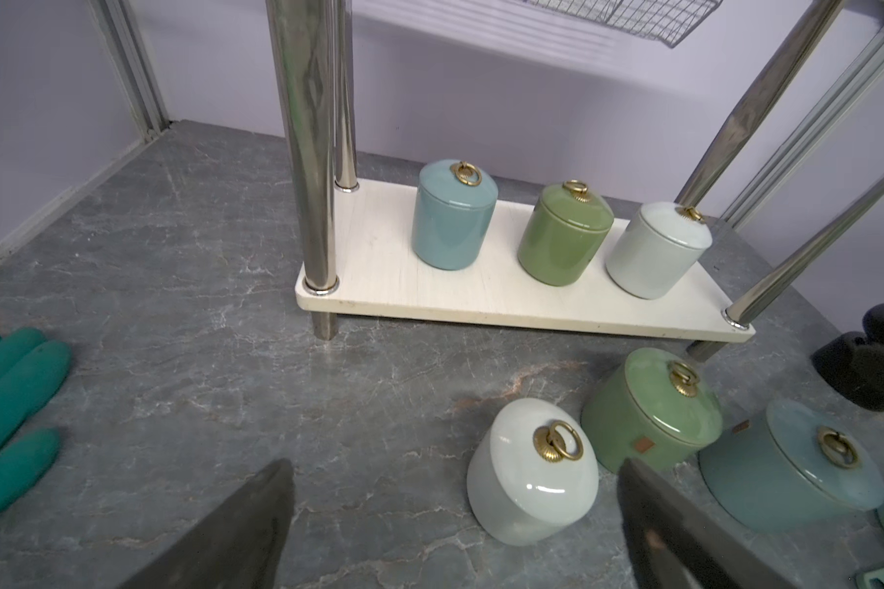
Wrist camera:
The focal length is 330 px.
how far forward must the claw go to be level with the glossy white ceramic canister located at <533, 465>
Roughly 7.4 cm.
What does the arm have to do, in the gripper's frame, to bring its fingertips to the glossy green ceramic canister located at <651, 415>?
Using the gripper's own axes, the move from the fingertips to the glossy green ceramic canister located at <651, 415> is 15.4 cm to the right, 10.4 cm down and 12.0 cm forward.
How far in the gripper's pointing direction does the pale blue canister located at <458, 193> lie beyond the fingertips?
Close to 23.3 cm.
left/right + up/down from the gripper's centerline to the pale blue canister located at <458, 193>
Move 1.0 cm to the right and 2.8 cm up to align with the pale blue canister located at <458, 193>.
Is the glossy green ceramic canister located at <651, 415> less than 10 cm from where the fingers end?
no
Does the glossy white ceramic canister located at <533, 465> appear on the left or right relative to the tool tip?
Hmm, right.
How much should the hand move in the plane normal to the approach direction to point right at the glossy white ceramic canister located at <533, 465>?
The sideways and vertical offset from the gripper's axis to the glossy white ceramic canister located at <533, 465> is 5.3 cm to the right and 9.4 cm down.
